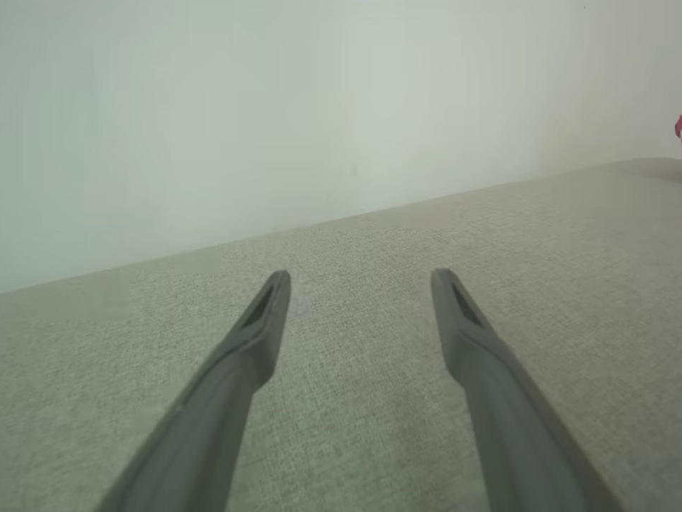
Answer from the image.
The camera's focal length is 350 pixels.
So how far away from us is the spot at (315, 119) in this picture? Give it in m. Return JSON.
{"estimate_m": 0.437}
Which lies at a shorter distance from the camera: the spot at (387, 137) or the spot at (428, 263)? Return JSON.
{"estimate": "spot at (428, 263)"}
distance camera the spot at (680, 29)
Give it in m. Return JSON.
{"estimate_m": 0.605}
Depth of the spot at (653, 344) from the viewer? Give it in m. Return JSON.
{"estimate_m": 0.147}
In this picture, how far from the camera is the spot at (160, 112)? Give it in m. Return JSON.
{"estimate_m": 0.376}
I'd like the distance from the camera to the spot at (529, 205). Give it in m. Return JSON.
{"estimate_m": 0.308}
